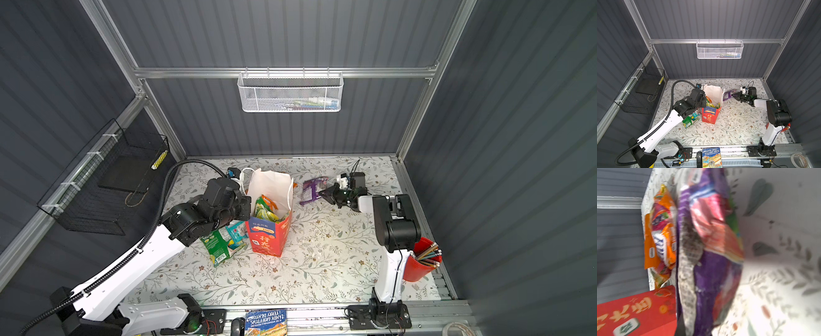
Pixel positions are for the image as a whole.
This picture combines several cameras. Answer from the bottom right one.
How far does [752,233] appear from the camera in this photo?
12.1cm

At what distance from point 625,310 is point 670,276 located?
0.441 feet

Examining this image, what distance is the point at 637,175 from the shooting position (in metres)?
0.490

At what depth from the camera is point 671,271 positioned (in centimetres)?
33.8

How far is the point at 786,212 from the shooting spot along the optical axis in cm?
9.6

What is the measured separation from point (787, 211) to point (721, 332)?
0.153 metres

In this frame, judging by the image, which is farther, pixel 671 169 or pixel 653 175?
pixel 653 175

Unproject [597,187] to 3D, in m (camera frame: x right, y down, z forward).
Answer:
(-0.484, -0.264, 0.522)

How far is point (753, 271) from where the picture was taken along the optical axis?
126mm

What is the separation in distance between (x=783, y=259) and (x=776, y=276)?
0.014m

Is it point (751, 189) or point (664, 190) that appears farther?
point (664, 190)

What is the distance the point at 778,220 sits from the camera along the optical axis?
3.98 inches

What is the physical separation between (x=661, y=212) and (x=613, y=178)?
43.9cm

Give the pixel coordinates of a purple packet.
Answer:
(708, 250)

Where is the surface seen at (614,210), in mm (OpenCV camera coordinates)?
(-513, -211, 667)

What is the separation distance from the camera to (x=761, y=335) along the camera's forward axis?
0.128m

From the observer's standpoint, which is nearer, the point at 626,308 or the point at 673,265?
the point at 626,308

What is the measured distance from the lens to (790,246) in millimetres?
97
